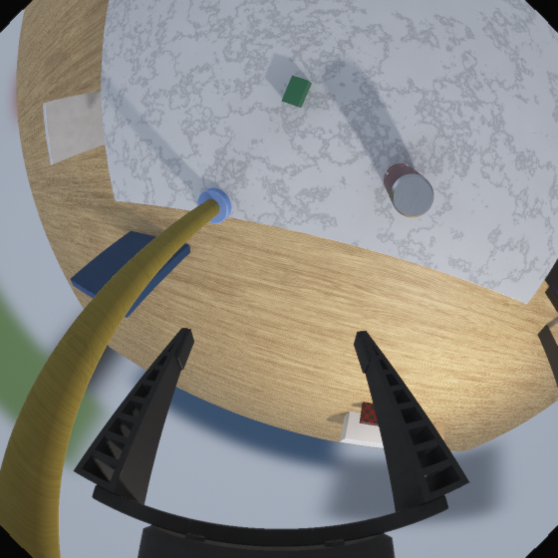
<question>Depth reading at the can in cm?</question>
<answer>The camera is 29.9 cm from the can.</answer>
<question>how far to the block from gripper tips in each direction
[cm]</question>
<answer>3.1 cm to the right, 22.5 cm up and 34.4 cm forward, gripper frame.</answer>
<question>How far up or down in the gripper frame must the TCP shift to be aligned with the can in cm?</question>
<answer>A correction of 6.0 cm up.</answer>
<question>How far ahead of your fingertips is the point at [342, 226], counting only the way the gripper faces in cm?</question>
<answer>39.3 cm in the pointing direction.</answer>
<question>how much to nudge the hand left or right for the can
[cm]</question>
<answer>Something like 20.1 cm to the right.</answer>
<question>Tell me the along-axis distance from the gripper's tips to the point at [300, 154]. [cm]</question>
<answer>Around 39.6 cm to go.</answer>
